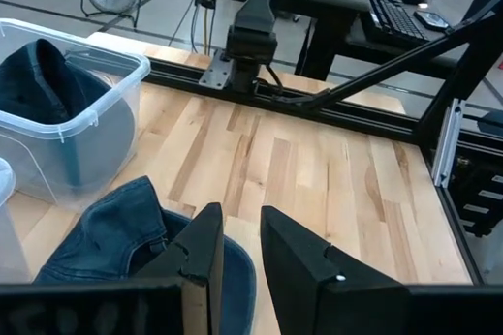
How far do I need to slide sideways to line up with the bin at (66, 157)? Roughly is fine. left 17 cm
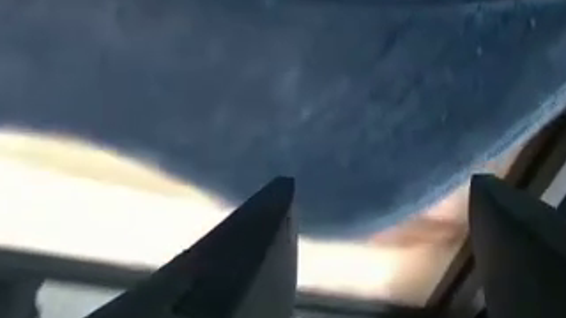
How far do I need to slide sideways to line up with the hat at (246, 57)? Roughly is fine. left 3 cm
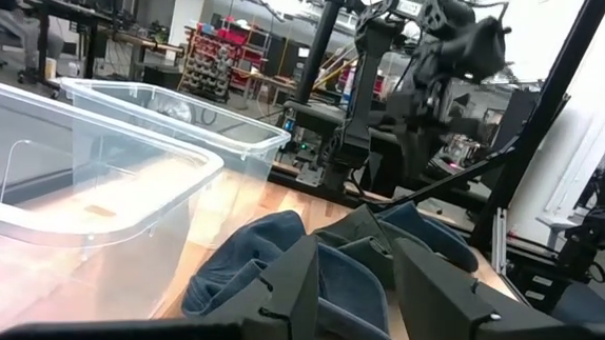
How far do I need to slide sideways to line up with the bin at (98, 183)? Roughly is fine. left 27 cm
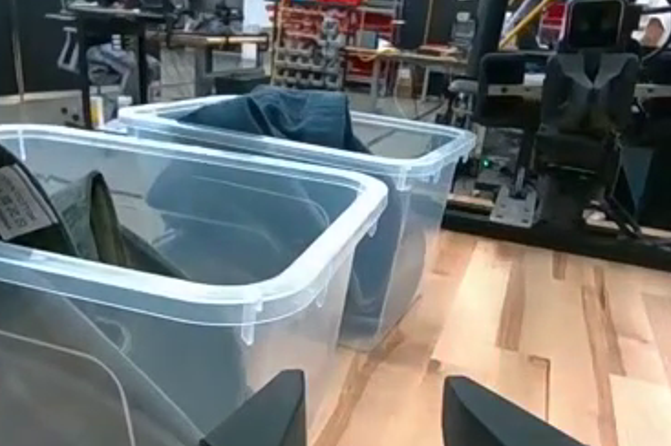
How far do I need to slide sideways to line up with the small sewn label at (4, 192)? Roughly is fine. left 14 cm
